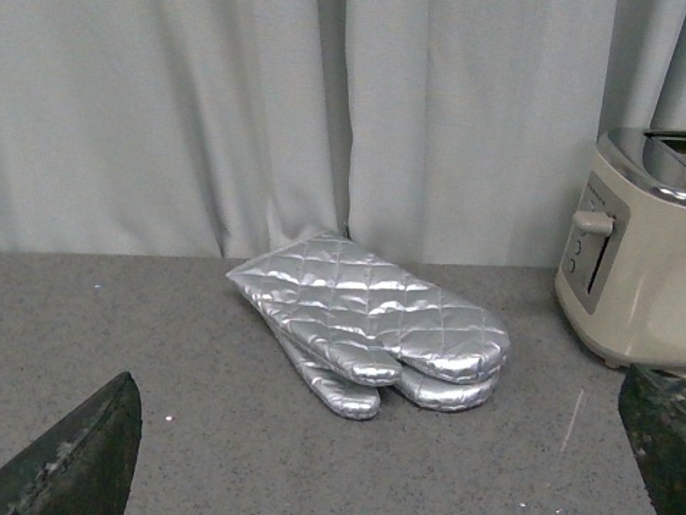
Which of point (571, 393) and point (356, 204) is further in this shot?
point (356, 204)

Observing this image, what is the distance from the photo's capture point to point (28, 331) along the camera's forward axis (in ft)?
1.821

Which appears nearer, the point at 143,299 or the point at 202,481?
the point at 202,481

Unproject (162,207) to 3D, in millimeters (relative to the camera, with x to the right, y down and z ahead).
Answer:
(-211, -58, 664)

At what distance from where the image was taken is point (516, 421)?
48.5 cm

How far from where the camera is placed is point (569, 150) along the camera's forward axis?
0.625 meters

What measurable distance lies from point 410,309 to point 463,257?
0.582 ft

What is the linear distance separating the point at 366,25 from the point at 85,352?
0.405 metres

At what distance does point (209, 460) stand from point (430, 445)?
174mm

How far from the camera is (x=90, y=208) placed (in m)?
0.665

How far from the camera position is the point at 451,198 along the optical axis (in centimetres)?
66.5

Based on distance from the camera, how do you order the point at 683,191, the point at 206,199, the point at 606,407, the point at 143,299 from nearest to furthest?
the point at 683,191 < the point at 606,407 < the point at 143,299 < the point at 206,199

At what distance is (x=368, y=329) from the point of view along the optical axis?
1.753ft

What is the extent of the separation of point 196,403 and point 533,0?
481 millimetres

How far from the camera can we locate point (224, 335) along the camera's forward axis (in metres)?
0.566

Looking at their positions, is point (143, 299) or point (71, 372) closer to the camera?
point (71, 372)

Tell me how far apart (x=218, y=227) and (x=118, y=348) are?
0.205 m

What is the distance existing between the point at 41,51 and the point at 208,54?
16.7 centimetres

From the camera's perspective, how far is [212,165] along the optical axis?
2.123ft

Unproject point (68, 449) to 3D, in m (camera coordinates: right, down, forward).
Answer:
(-0.037, 0.026, 0.074)

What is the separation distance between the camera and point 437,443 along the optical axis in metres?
0.459

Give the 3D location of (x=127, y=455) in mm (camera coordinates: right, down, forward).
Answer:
(-34, 32, 89)

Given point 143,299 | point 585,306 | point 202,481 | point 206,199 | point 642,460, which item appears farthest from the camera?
point 206,199
